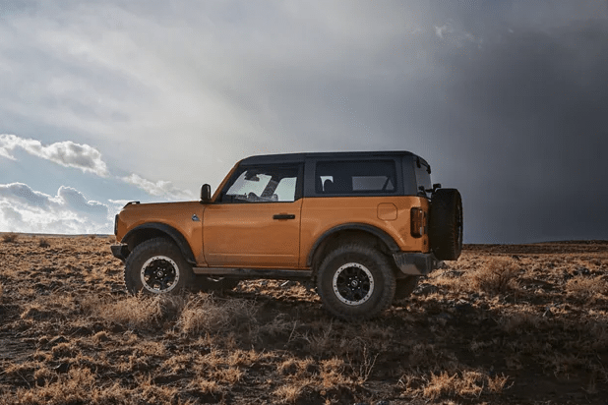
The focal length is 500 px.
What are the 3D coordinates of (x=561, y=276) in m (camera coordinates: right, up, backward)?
(5.94, -1.72, -11.50)

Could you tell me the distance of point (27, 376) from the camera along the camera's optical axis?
5.00m

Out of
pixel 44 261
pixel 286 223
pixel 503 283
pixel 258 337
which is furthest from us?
pixel 44 261

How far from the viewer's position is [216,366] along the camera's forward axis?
5.24m

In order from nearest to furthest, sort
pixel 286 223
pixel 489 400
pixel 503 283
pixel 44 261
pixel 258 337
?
pixel 489 400
pixel 258 337
pixel 286 223
pixel 503 283
pixel 44 261

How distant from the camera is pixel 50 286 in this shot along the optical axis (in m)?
10.3

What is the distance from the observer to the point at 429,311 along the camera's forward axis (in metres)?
8.01

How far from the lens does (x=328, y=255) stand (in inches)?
286

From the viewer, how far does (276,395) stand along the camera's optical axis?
4553mm

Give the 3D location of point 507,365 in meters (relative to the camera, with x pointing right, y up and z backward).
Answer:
(2.24, -1.80, -5.52)

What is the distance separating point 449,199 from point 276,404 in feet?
13.3

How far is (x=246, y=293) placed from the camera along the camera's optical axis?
9398 millimetres

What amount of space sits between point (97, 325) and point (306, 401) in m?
3.64

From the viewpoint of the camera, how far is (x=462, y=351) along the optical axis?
6.05m

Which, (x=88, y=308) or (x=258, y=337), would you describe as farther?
(x=88, y=308)

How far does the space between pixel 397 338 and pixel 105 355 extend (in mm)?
3456

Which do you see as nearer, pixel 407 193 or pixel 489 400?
pixel 489 400

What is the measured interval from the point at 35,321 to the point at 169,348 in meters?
2.48

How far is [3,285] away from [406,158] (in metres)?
8.34

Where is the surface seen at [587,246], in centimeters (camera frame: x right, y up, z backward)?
(1628, -252, -2852)

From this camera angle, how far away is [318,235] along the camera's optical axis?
23.8 feet

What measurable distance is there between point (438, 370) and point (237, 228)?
3.72 m

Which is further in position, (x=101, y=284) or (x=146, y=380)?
(x=101, y=284)
